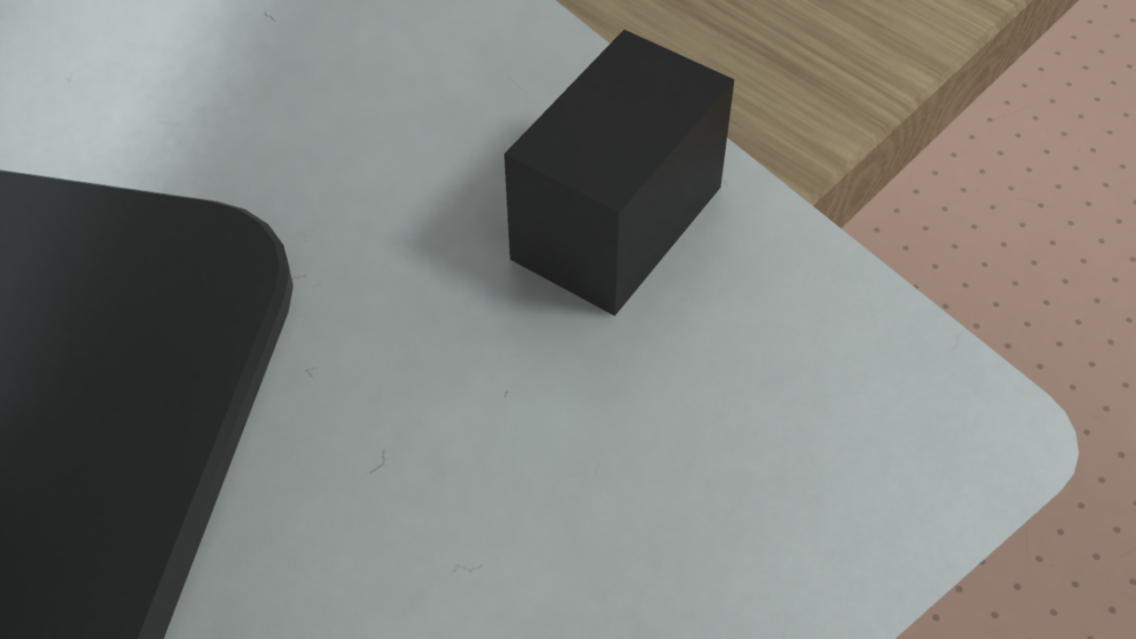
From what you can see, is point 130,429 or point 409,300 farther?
point 409,300

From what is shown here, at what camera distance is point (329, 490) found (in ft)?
1.009

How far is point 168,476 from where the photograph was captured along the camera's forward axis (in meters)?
0.298

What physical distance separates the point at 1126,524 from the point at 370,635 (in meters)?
0.920

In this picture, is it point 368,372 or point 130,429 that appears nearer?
point 130,429

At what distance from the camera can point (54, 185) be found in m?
0.348

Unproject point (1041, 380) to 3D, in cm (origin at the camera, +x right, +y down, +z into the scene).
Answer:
(38.8, 5.0, 115.3)

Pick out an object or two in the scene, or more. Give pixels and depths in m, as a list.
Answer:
- block (617, 169): 0.313 m

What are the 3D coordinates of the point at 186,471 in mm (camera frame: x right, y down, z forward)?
(-81, 32, 299)

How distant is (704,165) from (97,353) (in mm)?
148

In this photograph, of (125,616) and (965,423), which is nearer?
(125,616)

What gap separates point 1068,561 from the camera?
3.464 feet

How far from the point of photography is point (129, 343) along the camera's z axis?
12.55 inches

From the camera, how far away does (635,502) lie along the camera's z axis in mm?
306

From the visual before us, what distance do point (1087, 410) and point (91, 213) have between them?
3.157ft

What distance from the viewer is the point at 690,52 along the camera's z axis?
390 mm

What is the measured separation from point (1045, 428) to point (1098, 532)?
2.692ft

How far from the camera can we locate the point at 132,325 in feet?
1.056
